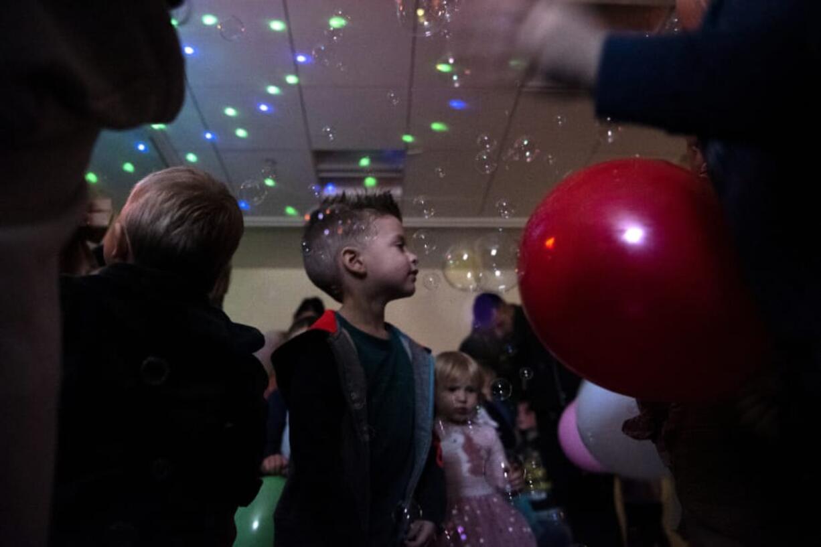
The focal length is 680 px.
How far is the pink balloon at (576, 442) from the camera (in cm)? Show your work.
Edge pixels: (571, 402), (602, 473)
Physical size ~ 30.6 cm
Size in pixels = sqrt((602 - 571)**2 + (473 - 402)**2) = 77 px
Depth = focal length * physical size / size in pixels = 680 * 30.6 / 77 = 270.2 cm
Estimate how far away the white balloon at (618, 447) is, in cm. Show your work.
Edge pixels: (589, 382), (633, 479)
Physical size ~ 25.6 cm
Size in pixels = sqrt((633 - 589)**2 + (479 - 382)**2) = 107 px
Depth = focal length * physical size / size in pixels = 680 * 25.6 / 107 = 162.7 cm
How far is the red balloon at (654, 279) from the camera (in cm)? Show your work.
Edge pixels: (518, 289), (743, 289)
Physical size ~ 23.6 cm
Size in pixels = 743 - 518 = 225 px
Depth = focal length * physical size / size in pixels = 680 * 23.6 / 225 = 71.3 cm
